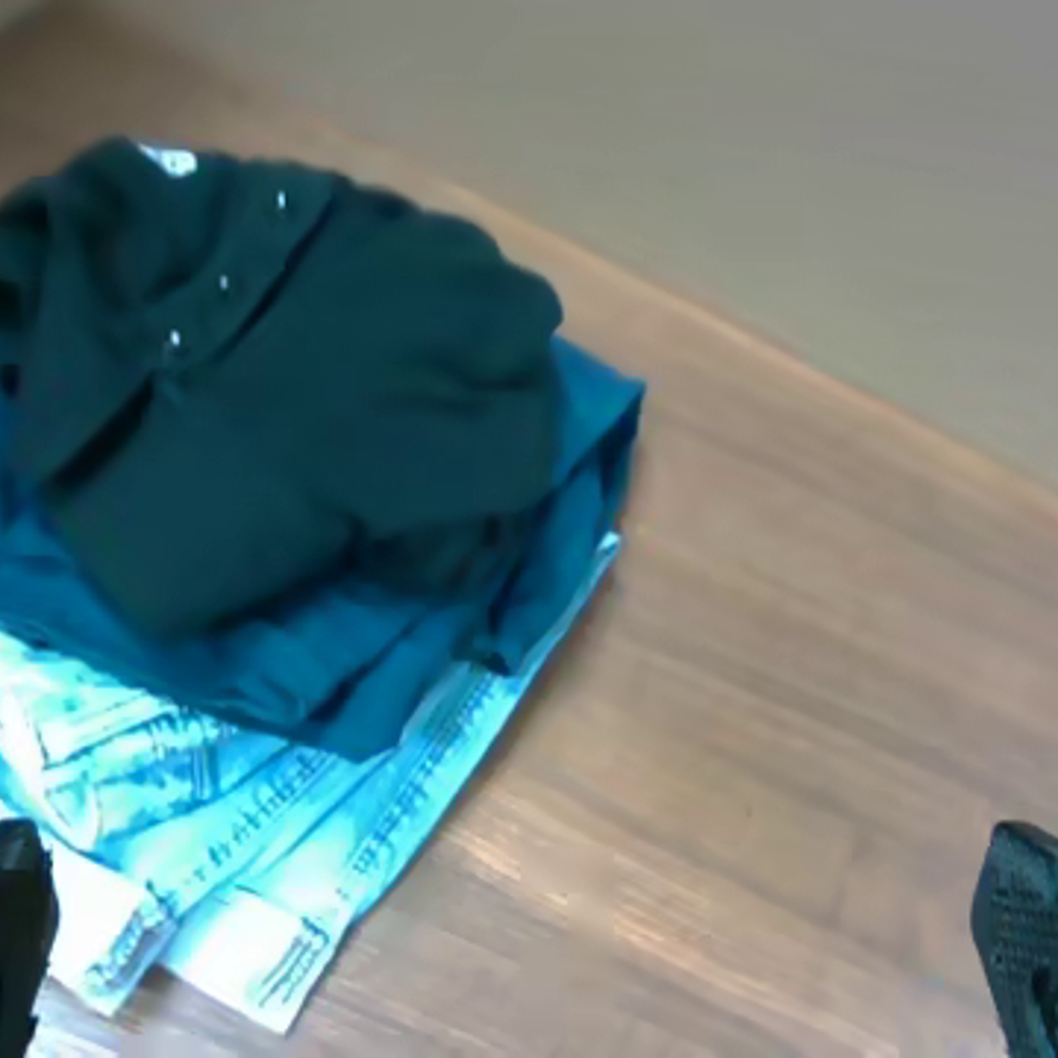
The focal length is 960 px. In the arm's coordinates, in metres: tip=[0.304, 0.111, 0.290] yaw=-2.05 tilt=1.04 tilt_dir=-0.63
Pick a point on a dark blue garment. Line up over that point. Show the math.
Dark blue garment: at (315, 671)
Going straight down, the gripper lands at: (312, 1054)
Offset right in the image ~ -0.019 m
Offset up in the image ~ 0.108 m
Image right, in the arm's axes = (cos(yaw), sin(yaw)) = (cos(-2.05), sin(-2.05)) = (-0.461, -0.887)
Image up, in the arm's axes = (-sin(yaw), cos(yaw)) = (0.887, -0.461)
Move = offset right * image right + offset up * image up = -0.019 * (-0.461, -0.887) + 0.108 * (0.887, -0.461) = (0.105, -0.033) m
New position = tip + move = (0.304, 0.111) + (0.105, -0.033) = (0.409, 0.078) m
Distance to move = sqrt(0.105**2 + (-0.033)**2) = 0.110 m
Lined up to begin with (within 0.02 m)? 0.110 >= 0.02, so no
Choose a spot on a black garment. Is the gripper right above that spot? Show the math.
Black garment: at (263, 333)
Going straight down, the gripper lands at: (312, 1054)
Offset right in the image ~ -0.053 m
Offset up in the image ~ 0.226 m
Image right, in the arm's axes = (cos(yaw), sin(yaw)) = (cos(-2.05), sin(-2.05)) = (-0.461, -0.887)
Image up, in the arm's axes = (-sin(yaw), cos(yaw)) = (0.887, -0.461)
Move = offset right * image right + offset up * image up = -0.053 * (-0.461, -0.887) + 0.226 * (0.887, -0.461) = (0.225, -0.057) m
New position = tip + move = (0.304, 0.111) + (0.225, -0.057) = (0.529, 0.054) m
Distance to move = sqrt(0.225**2 + (-0.057)**2) = 0.232 m
Lined up (within 0.02 m)? 0.232 >= 0.02, so no
